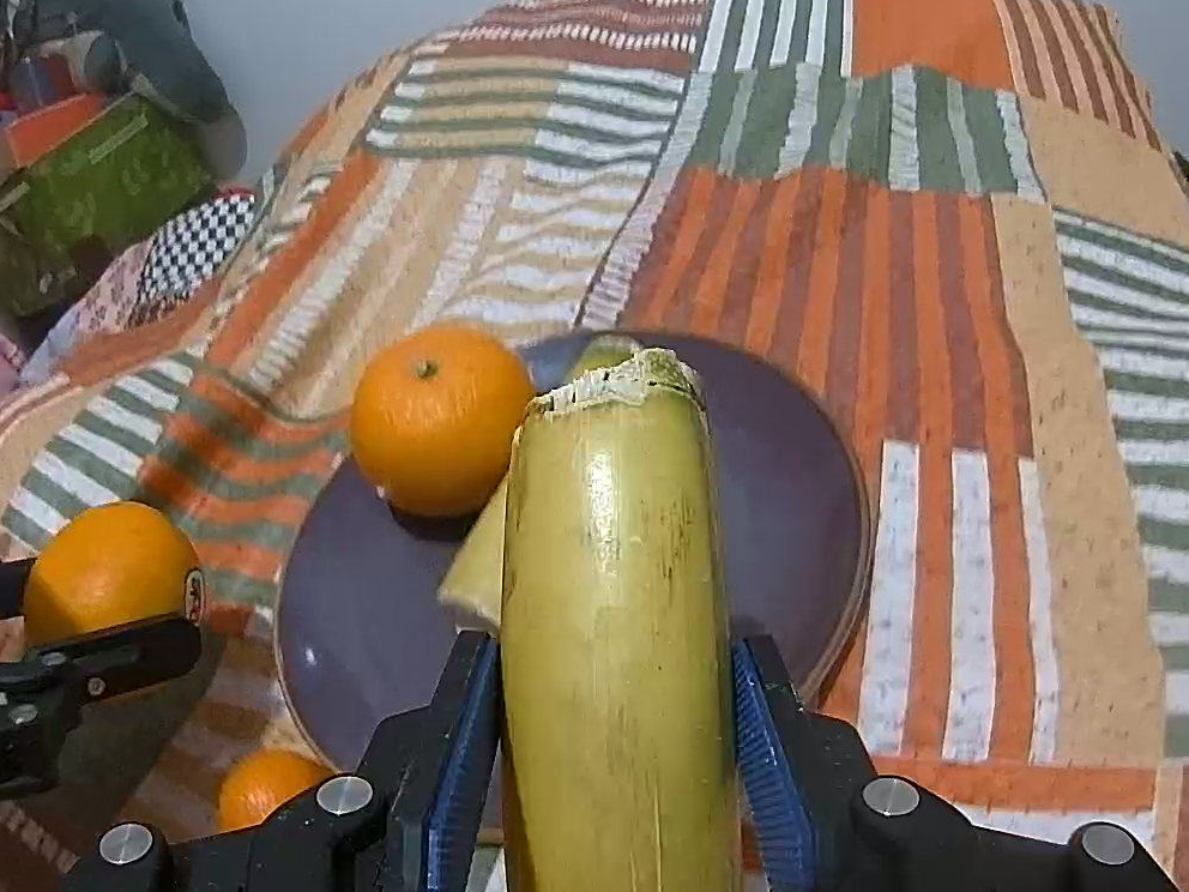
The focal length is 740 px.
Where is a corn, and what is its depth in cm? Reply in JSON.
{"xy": [620, 767], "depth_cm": 9.8}
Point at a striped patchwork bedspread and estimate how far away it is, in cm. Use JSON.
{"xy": [1159, 604], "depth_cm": 17.4}
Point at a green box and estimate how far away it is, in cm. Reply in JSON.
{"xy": [101, 193], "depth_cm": 112.2}
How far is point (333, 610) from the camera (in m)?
0.232
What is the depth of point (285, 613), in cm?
23.0
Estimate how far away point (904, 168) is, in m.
0.347
